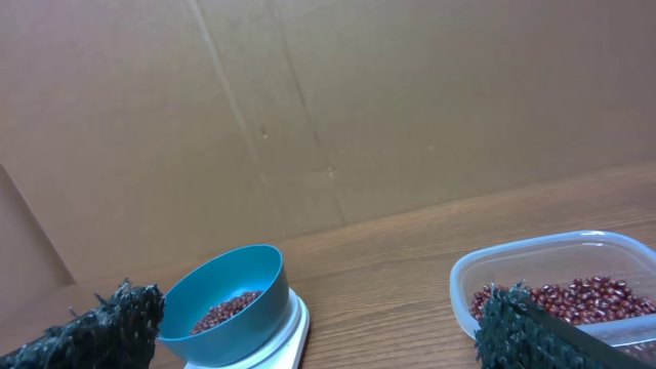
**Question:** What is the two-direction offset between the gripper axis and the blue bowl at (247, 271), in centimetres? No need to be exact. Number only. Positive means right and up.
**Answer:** -11, -24

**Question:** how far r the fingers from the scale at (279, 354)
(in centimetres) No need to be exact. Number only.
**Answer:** 32

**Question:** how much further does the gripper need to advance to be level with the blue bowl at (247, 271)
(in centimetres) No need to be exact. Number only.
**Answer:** 31

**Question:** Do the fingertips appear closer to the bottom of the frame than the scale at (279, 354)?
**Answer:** no

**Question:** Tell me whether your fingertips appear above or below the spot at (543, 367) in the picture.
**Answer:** above

